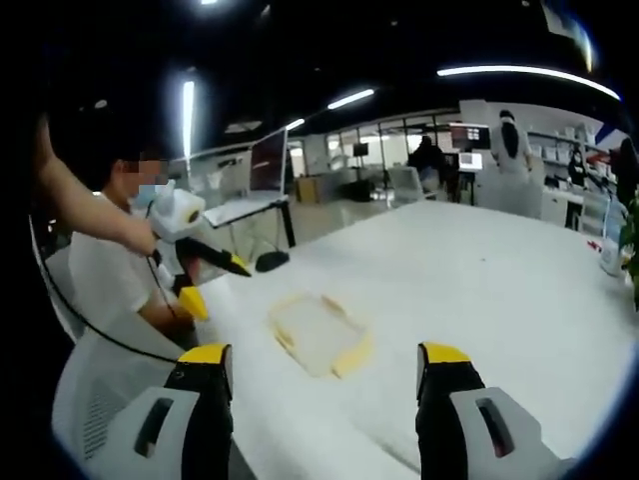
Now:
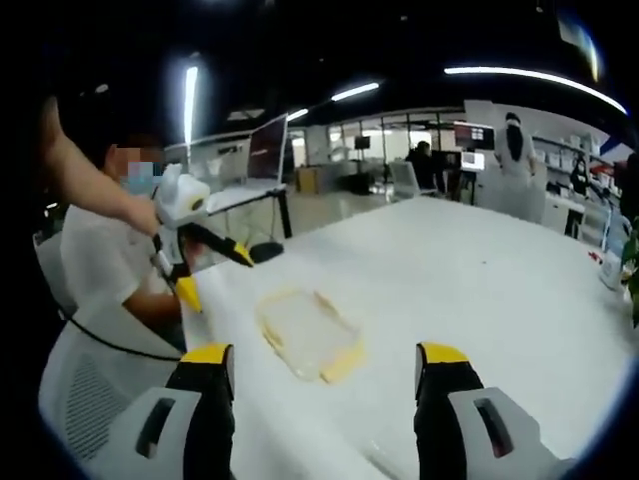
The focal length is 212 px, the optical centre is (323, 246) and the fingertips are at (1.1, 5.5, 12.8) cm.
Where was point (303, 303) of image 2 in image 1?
[312, 306]
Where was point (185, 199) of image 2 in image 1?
[181, 213]
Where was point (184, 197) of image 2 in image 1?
[181, 211]
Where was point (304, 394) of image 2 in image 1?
[315, 388]
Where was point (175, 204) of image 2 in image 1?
[172, 217]
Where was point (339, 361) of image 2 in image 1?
[347, 358]
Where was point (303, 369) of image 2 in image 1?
[314, 366]
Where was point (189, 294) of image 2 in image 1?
[194, 302]
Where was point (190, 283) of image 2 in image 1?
[195, 292]
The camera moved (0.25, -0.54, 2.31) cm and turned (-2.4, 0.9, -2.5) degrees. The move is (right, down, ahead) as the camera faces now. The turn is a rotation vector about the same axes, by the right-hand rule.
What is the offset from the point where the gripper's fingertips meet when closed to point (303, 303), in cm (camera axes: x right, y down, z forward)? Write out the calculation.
Same point in image 1: (312, 306)
Lens distortion: small
Without the rotation = (312, 306) rotated by (2.4, -0.9, 2.5) degrees = (306, 296)
Shift in y = 296 − 303 = -7 px, too small to triangulate
Depth ≈ 35.6 cm
Right of the camera ≈ -3.5 cm
Down from the camera ≈ 9.8 cm
Offset = (right, down, depth) − fingertips = (-3.5, 9.8, 35.6) − (1.1, 5.5, 12.8) = (-4.6, 4.3, 22.8) cm
Is that point where the fingertips would close? no
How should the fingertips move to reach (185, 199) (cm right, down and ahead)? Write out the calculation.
Same point in image 1: (181, 213)
Lens distortion: too large to triangulate
Depth ≈ 24.4 cm
Right of the camera ≈ -19.2 cm
Down from the camera ≈ -6.6 cm
Offset = (right, down, depth) − fingertips = (-19.2, -6.6, 24.4) − (1.1, 5.5, 12.8) = (-20.3, -12.1, 11.6) cm
Is that point where the fingertips would close? no
